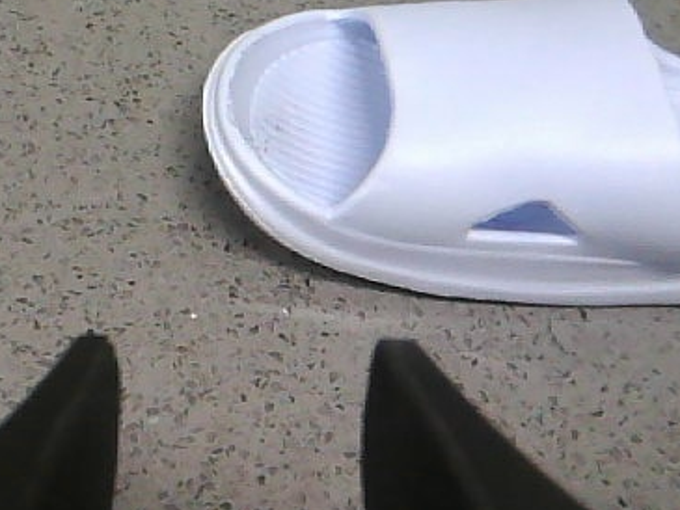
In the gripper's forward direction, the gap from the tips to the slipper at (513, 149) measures 5.0 in.
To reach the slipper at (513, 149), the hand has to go right.
